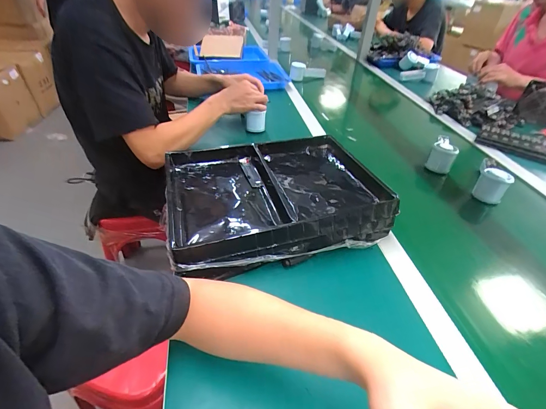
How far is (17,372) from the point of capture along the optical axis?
205 millimetres

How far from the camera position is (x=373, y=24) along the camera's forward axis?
1448mm

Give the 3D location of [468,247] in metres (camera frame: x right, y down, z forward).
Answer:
(0.566, 0.125, 0.875)

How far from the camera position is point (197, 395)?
1.099 ft

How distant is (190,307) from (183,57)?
6.027 feet

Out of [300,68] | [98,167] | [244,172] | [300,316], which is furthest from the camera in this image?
[300,68]

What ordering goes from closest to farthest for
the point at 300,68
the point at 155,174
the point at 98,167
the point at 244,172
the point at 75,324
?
1. the point at 75,324
2. the point at 244,172
3. the point at 155,174
4. the point at 98,167
5. the point at 300,68

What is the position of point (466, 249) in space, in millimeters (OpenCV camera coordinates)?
(564, 131, 882)

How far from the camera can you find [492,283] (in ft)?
2.85

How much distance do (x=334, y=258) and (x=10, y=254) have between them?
16.49 inches

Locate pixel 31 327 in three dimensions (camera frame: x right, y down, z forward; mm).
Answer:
(-166, 85, 208)

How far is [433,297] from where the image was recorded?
1.730ft

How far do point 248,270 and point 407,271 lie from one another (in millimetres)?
285

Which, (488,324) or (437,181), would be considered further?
(488,324)

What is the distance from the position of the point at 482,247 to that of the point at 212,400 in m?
0.83

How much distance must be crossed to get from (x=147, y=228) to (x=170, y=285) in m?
0.72

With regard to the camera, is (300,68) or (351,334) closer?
(351,334)

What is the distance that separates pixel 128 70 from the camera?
622mm

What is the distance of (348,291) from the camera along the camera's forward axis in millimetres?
520

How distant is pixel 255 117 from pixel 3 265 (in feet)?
2.21

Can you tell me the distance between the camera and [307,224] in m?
0.46

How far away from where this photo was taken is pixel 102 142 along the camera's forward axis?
2.318 feet
